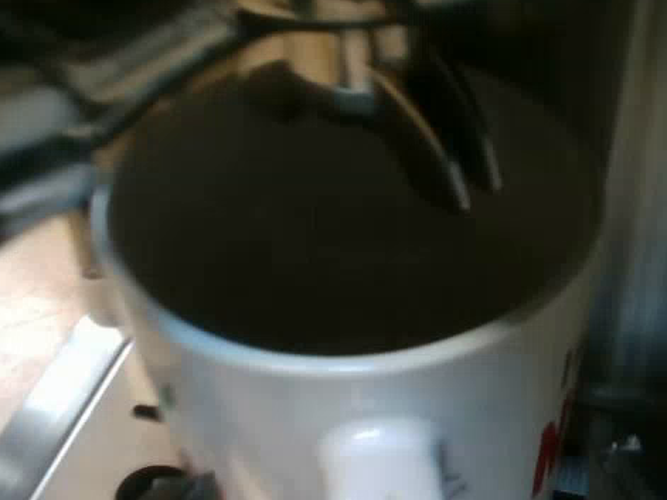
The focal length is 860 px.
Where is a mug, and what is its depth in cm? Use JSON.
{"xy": [383, 478], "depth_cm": 11.7}
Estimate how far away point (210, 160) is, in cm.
15.2
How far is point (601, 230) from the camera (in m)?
0.134
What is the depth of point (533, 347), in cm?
12.6
